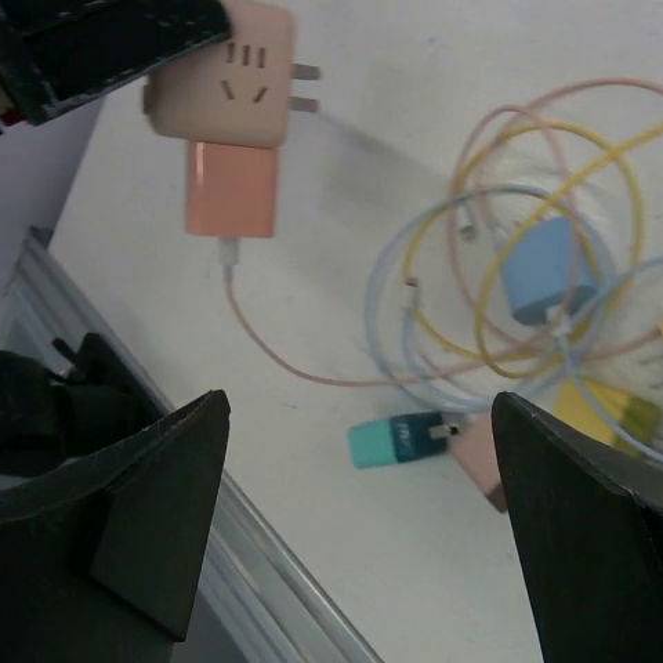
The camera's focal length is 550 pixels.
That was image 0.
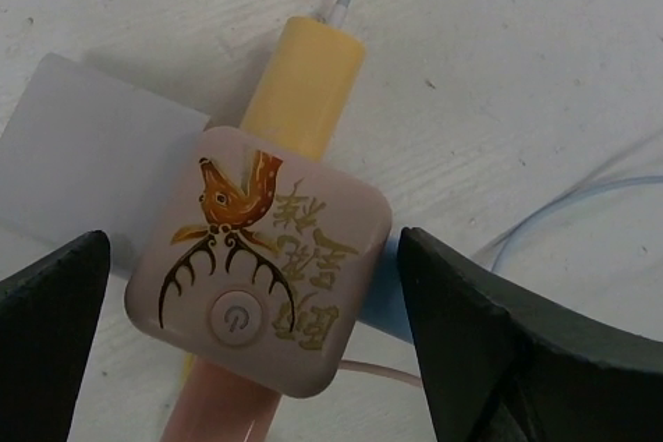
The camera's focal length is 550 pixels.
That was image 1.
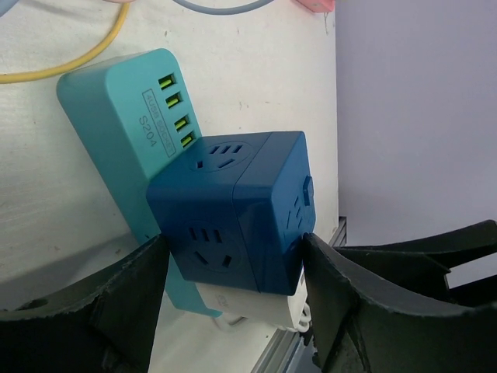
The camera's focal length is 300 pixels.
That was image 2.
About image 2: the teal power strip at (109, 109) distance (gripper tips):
0.080 m
